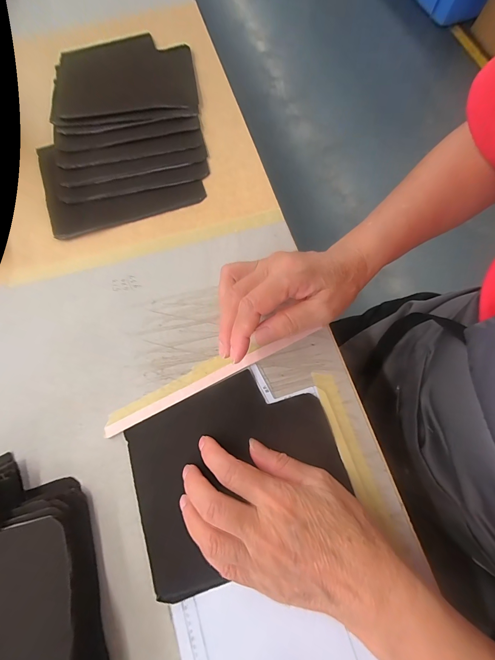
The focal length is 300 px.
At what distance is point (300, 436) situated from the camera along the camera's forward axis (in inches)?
10.30

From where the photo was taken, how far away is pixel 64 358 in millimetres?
287

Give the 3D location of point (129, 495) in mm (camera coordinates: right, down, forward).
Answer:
(-98, 137, 248)

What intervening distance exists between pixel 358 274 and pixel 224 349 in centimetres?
13.2

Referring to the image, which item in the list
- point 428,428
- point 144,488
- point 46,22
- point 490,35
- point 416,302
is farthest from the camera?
point 490,35

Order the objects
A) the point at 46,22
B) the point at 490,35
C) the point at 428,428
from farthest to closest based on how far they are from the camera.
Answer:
the point at 490,35
the point at 46,22
the point at 428,428

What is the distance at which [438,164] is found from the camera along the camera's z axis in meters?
0.284

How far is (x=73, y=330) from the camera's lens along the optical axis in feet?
0.964

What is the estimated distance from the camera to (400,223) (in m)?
0.272

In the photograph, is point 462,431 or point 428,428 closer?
point 462,431

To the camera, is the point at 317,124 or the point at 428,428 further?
the point at 317,124

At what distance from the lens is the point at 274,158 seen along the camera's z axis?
1263mm

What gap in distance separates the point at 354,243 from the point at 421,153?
131.6 cm

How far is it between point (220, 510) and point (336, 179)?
136.8cm

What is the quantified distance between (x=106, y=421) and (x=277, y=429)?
0.154 m

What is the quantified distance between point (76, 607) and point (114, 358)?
184 mm

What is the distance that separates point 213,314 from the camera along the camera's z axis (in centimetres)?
29.8

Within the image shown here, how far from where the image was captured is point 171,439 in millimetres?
261

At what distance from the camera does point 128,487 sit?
0.819ft

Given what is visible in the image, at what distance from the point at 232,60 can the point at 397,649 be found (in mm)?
1743

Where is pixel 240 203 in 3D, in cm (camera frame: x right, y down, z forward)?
(-0.8, -14.2, 33.5)

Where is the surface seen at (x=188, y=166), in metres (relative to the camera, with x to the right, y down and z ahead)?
(-0.069, -0.190, 0.346)
